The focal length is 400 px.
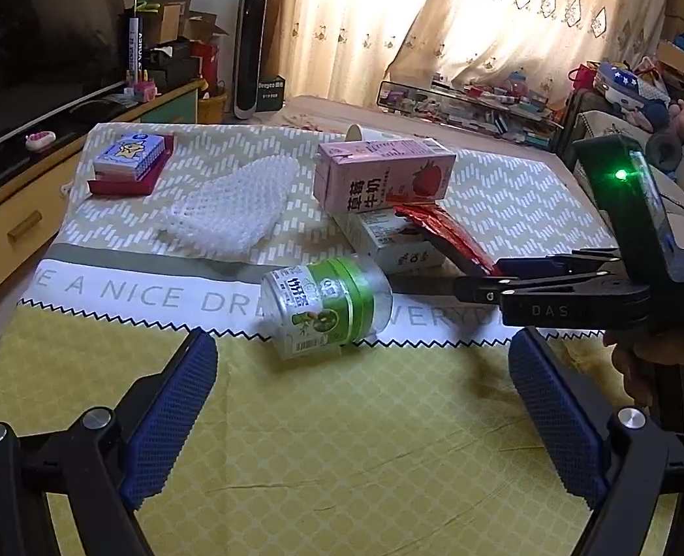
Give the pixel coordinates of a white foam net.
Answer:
(232, 206)

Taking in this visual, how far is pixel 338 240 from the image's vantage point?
0.345 meters

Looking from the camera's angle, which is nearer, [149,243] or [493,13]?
[149,243]

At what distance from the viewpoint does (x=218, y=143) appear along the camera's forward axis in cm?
42.6

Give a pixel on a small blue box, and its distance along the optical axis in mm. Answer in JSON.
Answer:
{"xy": [129, 155], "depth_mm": 349}

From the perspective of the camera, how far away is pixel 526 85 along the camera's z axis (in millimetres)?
2388

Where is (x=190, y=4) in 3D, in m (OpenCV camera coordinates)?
(-0.934, -1.584, 1.862)

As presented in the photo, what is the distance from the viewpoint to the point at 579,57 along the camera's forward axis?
2187mm

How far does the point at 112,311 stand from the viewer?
244mm

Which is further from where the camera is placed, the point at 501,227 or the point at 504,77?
the point at 504,77

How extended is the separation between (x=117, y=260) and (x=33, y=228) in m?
1.158

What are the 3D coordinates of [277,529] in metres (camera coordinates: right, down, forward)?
(-0.032, 0.122, 0.165)

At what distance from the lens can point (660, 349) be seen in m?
0.164

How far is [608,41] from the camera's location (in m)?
2.033

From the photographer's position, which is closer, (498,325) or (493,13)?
(498,325)

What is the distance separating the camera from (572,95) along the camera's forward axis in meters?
2.218

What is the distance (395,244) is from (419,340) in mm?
76

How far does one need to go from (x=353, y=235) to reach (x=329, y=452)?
18.4cm

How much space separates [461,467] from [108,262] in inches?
11.19
